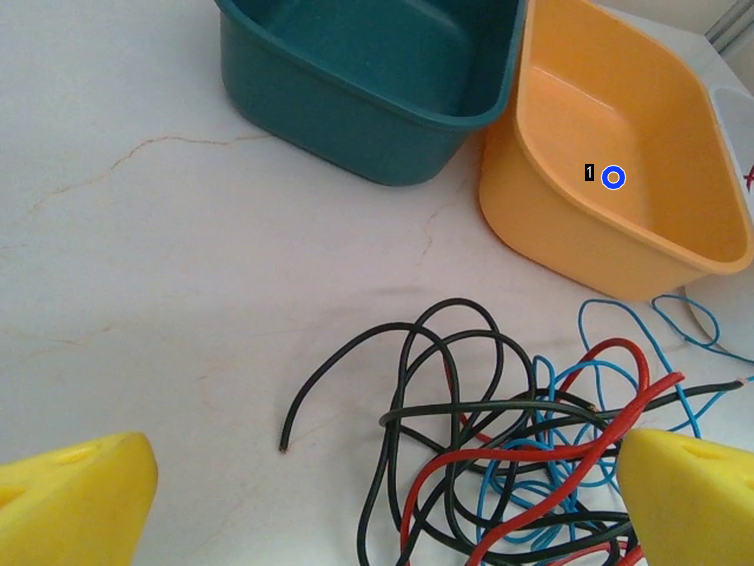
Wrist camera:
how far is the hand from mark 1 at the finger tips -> 35.1 centimeters
